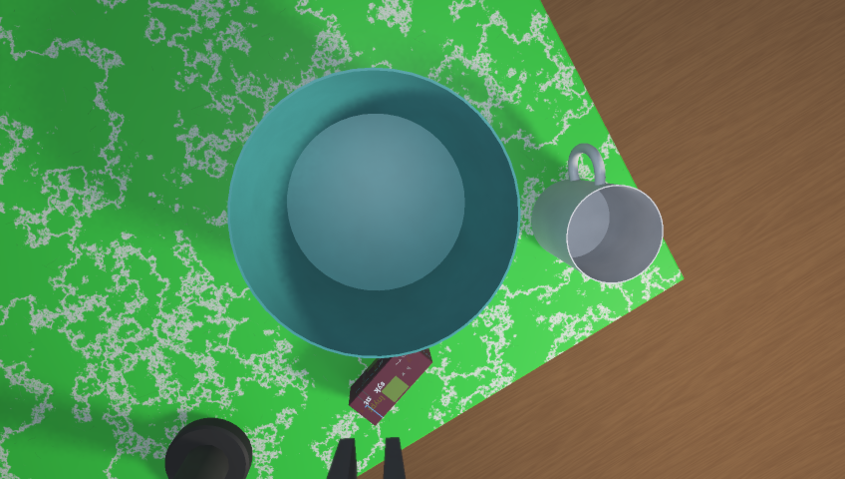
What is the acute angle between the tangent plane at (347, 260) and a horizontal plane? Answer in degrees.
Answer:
approximately 0 degrees
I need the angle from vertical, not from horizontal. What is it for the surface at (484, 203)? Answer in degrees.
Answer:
approximately 13 degrees
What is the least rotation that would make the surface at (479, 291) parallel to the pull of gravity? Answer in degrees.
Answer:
approximately 9 degrees
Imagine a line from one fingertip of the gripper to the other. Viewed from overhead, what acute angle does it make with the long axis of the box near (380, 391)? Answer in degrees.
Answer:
approximately 48 degrees
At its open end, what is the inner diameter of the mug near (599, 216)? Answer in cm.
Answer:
approximately 8.8 cm
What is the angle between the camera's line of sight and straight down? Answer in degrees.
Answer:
approximately 10 degrees
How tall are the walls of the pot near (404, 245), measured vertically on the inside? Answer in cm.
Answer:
approximately 12.6 cm
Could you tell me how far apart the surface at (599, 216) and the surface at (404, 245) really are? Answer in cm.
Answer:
approximately 21.7 cm
